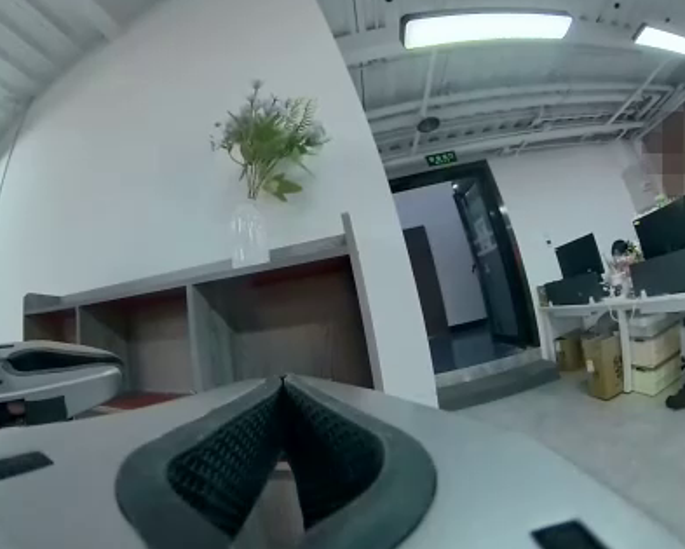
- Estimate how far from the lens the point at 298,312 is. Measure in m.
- 0.479 m
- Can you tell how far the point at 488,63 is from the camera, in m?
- 1.822 m
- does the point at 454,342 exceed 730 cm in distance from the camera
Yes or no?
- No
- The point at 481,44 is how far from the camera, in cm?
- 161.3 cm
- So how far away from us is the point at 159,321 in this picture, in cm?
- 48.7 cm
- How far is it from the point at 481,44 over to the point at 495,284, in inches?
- 108.2 in
